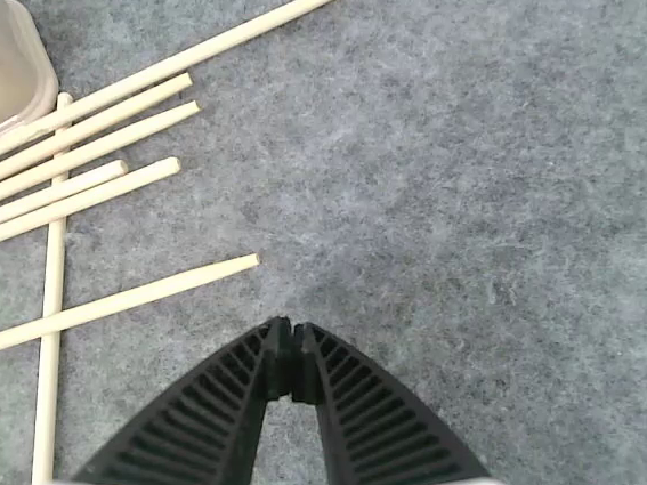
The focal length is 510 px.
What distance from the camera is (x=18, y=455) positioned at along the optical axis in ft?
0.54

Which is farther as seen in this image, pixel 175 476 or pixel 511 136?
pixel 511 136

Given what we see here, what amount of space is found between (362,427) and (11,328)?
14.5 cm

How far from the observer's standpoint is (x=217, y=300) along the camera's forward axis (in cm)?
16.9

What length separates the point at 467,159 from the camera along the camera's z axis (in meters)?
0.17

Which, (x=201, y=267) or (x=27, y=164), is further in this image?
(x=27, y=164)

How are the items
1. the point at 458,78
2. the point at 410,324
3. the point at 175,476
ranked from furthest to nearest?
the point at 458,78
the point at 410,324
the point at 175,476

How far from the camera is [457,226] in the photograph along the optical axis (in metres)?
0.16

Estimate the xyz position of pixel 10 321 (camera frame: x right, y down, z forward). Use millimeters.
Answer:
(-109, 27, 181)

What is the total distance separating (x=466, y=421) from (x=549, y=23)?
136mm

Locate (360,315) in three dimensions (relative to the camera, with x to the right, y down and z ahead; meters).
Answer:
(0.011, 0.023, 0.159)

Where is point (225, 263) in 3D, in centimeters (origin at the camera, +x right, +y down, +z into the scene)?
(-3.2, 0.7, 17.1)

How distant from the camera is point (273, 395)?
4.61 inches

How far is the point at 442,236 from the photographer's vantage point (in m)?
0.16

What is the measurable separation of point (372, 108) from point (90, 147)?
0.10 meters

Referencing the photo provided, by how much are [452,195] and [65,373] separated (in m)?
0.14

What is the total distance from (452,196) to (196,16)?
12.7cm

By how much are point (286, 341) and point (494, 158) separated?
0.09 m

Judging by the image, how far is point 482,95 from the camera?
0.571 feet

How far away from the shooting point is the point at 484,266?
0.16 m

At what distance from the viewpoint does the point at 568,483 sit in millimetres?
134

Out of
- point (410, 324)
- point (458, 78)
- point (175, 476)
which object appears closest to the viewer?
point (175, 476)

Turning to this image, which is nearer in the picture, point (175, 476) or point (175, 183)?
point (175, 476)
